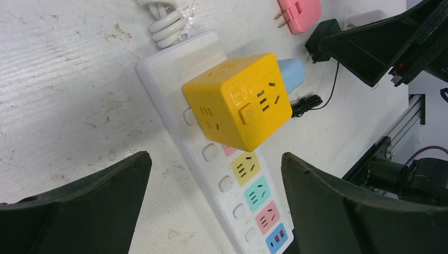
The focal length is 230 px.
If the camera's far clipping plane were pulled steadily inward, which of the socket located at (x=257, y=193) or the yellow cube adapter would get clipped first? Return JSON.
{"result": "the socket"}

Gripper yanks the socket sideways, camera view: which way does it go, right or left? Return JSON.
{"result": "left"}

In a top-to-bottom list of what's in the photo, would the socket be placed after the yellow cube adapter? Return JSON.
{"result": "yes"}

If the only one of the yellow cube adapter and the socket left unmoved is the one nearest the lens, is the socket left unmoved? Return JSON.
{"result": "no"}

